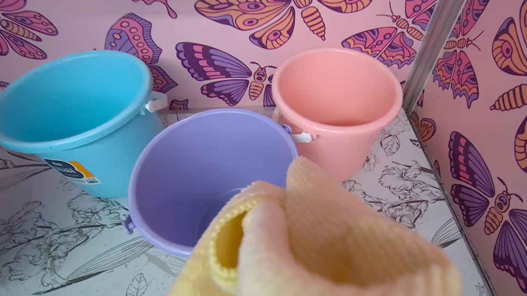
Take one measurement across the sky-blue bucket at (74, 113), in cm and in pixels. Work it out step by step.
Real span ≈ 20.5 cm
Edges: (50, 165), (112, 51)
Span in pixels = √((112 - 50)² + (165 - 51)²) = 130 px
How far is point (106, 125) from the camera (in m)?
0.347
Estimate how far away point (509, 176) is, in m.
0.409
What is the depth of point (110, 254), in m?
0.425
